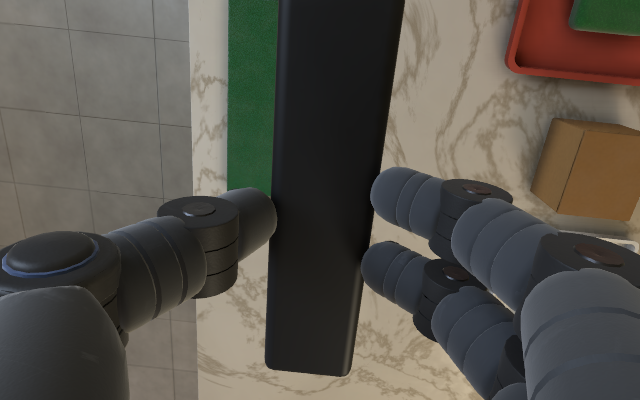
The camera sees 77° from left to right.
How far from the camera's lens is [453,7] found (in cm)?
65.4

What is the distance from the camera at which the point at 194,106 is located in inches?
28.80

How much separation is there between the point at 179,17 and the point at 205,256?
1631 mm

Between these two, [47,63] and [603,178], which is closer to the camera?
[603,178]

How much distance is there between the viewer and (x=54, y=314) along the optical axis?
7.3 cm

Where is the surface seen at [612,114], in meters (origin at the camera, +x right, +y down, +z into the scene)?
(0.510, -0.149, 0.707)

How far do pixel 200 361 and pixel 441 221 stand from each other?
3.175 feet

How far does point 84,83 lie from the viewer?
63.59 inches

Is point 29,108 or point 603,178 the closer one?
point 603,178

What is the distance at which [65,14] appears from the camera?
152.2 centimetres

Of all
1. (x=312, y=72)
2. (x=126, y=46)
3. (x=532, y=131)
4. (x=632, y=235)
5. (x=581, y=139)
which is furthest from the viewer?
(x=126, y=46)

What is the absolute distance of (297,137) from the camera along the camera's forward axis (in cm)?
14.1

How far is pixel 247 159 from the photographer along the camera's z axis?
746mm

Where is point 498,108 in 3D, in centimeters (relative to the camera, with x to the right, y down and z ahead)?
(31.3, -16.0, 71.1)

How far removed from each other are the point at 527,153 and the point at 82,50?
1.615 metres

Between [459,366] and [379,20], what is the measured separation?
10.6 centimetres

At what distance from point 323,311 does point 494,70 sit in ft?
2.145

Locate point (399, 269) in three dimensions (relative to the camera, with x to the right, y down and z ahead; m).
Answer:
(0.028, 0.024, 0.143)

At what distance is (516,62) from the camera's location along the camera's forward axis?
67.6cm

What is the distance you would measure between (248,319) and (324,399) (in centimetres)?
28.9

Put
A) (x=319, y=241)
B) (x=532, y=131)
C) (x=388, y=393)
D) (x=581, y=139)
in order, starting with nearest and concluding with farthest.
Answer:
(x=319, y=241) < (x=581, y=139) < (x=532, y=131) < (x=388, y=393)

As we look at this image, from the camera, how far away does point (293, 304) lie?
167 mm

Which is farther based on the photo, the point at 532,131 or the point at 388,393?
the point at 388,393
